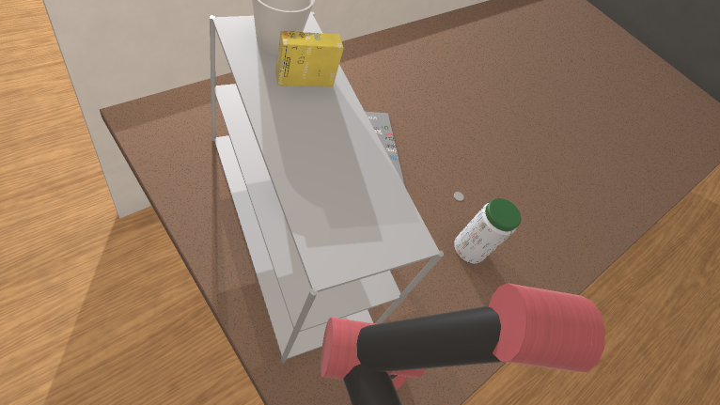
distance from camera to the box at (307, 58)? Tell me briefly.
Somewhere near 61.8 cm.
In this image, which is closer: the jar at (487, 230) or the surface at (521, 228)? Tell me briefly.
The jar at (487, 230), I think.
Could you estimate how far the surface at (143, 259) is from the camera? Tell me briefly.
146.7 cm from the camera.
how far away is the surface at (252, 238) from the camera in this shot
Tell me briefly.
I'd say 82.9 cm.
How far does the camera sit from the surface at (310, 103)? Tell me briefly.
About 64.5 cm.
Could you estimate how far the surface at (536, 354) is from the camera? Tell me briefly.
It's roughly 33.6 cm from the lens.
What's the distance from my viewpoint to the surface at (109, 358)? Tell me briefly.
Approximately 129.0 cm.
